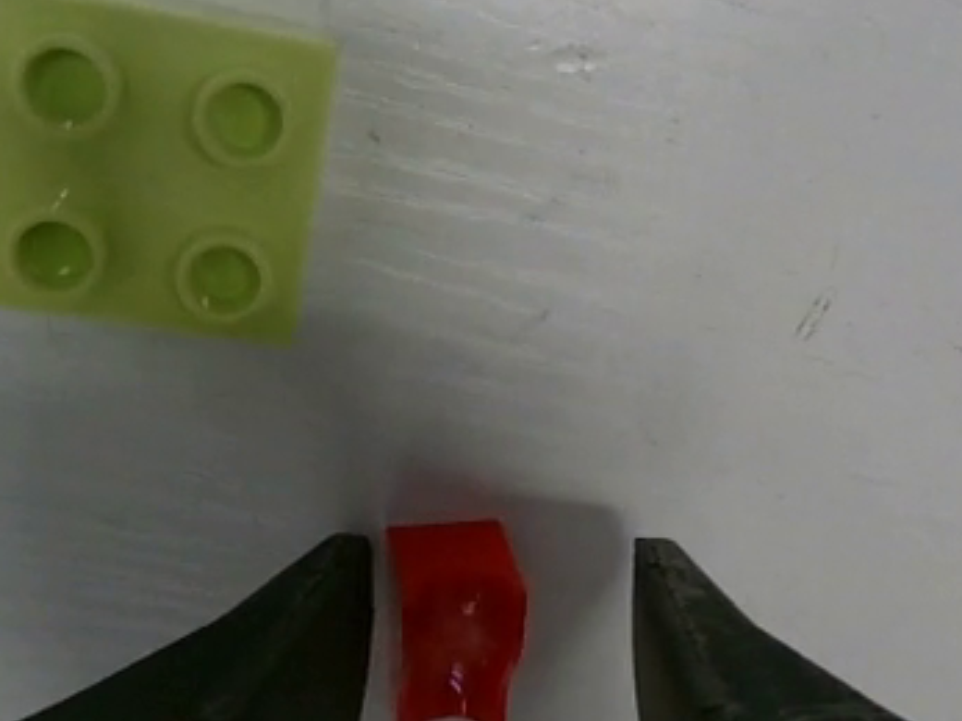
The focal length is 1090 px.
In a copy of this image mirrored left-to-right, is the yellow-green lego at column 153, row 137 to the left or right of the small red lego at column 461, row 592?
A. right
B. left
A
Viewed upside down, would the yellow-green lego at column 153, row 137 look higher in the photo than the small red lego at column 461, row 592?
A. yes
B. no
B
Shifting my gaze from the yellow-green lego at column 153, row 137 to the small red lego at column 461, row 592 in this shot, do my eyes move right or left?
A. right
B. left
A
